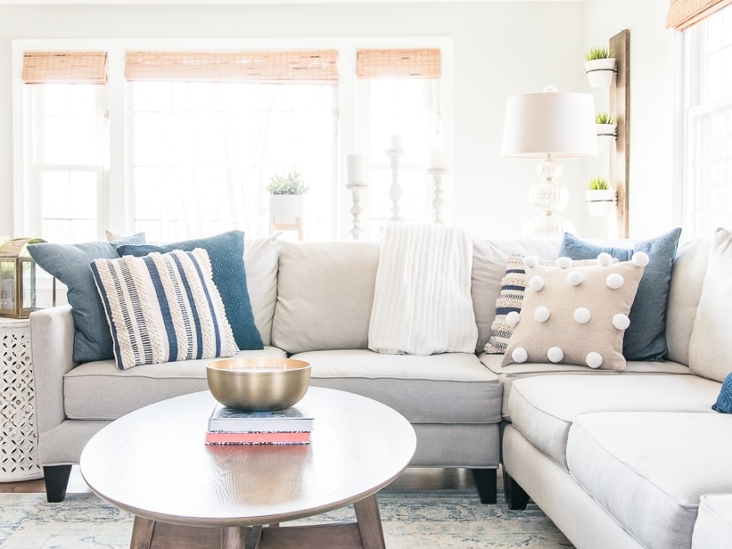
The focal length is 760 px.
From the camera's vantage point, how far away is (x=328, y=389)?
7.26 ft

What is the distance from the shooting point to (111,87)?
4994 millimetres

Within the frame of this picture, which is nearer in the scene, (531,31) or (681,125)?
(681,125)

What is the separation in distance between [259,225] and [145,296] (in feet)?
8.66

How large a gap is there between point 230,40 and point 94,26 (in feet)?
3.04

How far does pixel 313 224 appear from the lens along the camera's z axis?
5.23 m

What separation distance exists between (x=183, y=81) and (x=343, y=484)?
421cm

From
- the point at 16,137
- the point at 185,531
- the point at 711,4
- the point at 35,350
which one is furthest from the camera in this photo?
the point at 16,137

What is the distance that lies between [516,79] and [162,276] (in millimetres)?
3324

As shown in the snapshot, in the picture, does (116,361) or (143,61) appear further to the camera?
(143,61)

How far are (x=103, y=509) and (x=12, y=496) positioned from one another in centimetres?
38

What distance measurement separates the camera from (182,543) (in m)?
1.61

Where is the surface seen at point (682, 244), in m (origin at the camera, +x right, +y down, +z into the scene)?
(1.14, -0.11, 2.90)

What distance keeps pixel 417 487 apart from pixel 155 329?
1.09 meters

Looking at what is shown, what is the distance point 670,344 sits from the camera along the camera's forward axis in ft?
9.02

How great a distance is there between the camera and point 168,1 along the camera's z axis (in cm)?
489

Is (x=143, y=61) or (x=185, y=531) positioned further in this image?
(x=143, y=61)

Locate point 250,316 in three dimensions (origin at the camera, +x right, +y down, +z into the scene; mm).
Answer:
(-448, 163, 2903)

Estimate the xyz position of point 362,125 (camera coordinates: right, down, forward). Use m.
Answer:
(-0.03, -1.02, 5.21)

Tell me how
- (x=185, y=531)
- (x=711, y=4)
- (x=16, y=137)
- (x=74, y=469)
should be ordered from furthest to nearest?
(x=16, y=137) → (x=711, y=4) → (x=74, y=469) → (x=185, y=531)

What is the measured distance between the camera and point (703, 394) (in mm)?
2232

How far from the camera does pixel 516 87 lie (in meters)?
5.20

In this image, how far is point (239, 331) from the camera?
2860 millimetres
